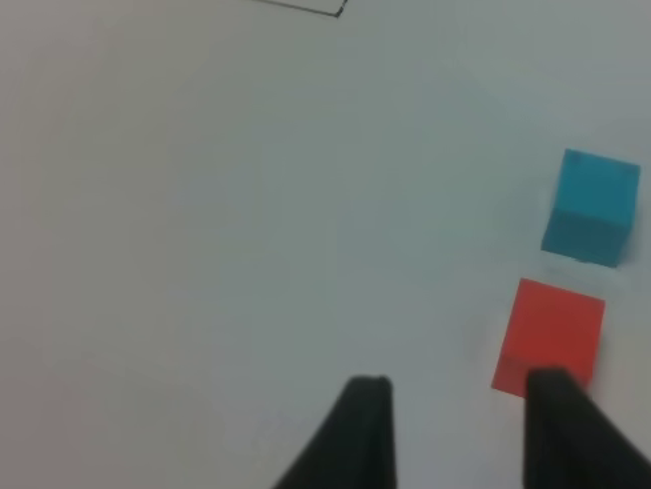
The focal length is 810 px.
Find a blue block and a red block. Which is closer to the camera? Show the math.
Blue block: at (594, 204), depth ≈ 40.2 cm
Red block: at (551, 335), depth ≈ 35.7 cm
Compare the depths: 35.7 < 40.2
Closer to the camera: red block
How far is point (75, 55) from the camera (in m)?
0.495
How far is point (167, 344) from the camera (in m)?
0.382
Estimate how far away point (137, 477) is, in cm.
9.0
